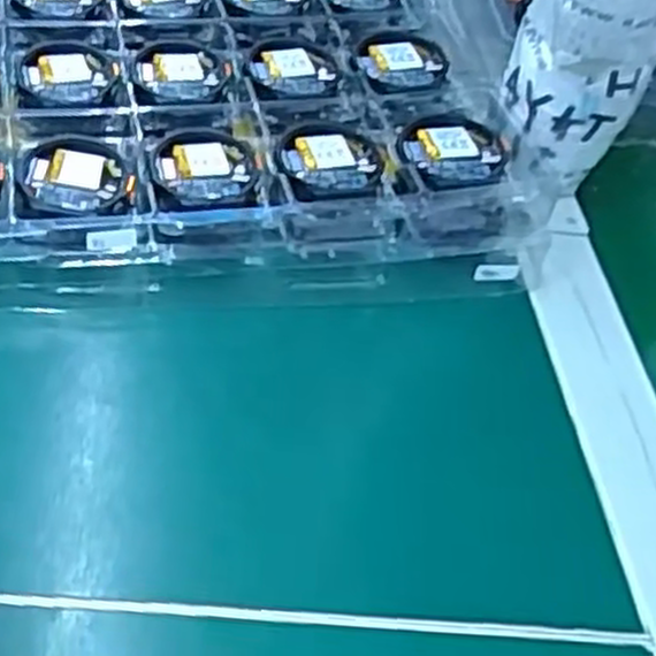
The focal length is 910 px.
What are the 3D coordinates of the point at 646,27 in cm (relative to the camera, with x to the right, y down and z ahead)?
(13.0, -12.7, 39.2)

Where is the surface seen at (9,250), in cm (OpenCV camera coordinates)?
(-12.6, -3.0, 34.5)

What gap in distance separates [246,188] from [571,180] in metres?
0.17

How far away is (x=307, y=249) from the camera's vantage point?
39.1 cm

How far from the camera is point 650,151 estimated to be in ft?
1.79

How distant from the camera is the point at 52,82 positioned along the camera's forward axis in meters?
0.41

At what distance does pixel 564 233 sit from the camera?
46.2 centimetres

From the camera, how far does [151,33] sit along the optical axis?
45.3cm

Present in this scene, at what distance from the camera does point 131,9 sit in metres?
0.46

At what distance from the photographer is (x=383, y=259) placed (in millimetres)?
405

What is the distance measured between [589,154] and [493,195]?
0.07 meters

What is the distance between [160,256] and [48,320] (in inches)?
2.09

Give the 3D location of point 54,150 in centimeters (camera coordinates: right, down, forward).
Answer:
(-12.0, -7.8, 38.1)

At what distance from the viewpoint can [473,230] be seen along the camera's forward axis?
41.2 centimetres

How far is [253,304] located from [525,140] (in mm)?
158

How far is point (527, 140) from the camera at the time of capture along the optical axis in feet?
1.46
